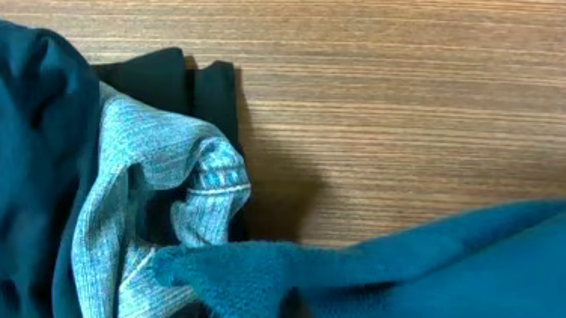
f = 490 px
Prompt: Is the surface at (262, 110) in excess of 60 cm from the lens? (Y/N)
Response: N

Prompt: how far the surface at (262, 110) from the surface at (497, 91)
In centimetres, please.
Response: 12.7

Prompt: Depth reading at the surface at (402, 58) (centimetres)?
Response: 26.9

